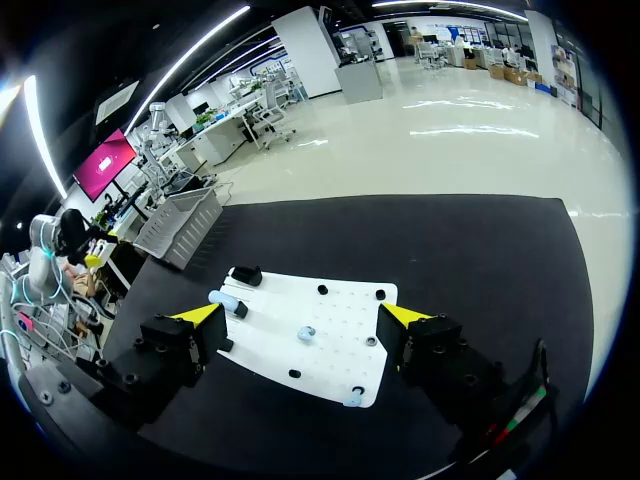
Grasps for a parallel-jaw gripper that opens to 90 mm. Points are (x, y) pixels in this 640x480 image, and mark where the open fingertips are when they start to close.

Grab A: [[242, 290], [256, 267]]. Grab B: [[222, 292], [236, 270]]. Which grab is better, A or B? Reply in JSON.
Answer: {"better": "A", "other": "misses"}

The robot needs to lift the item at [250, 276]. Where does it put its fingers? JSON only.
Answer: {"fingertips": [[243, 291], [252, 266]]}

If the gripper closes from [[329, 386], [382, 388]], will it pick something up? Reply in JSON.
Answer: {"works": false, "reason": "slips"}

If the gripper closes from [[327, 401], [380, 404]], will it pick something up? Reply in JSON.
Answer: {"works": true}

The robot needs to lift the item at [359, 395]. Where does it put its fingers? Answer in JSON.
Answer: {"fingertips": [[348, 420], [360, 371]]}

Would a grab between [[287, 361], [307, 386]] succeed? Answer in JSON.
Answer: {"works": true}

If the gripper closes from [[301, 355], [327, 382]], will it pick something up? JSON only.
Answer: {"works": false, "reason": "misses"}

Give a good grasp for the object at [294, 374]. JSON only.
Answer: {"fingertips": [[295, 386], [297, 363]]}

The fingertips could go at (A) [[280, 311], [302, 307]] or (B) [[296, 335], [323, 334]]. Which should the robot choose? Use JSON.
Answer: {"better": "B", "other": "misses"}

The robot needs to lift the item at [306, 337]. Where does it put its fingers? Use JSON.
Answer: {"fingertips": [[291, 333], [330, 336]]}

